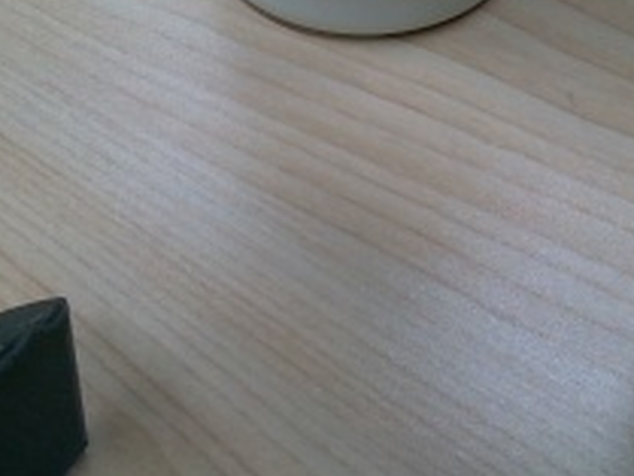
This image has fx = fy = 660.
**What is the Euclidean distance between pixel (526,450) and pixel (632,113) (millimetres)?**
69 mm

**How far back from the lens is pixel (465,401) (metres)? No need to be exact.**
0.10 m

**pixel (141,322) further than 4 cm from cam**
yes

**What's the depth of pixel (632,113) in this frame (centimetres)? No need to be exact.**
12 cm

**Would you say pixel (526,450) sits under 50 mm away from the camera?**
no

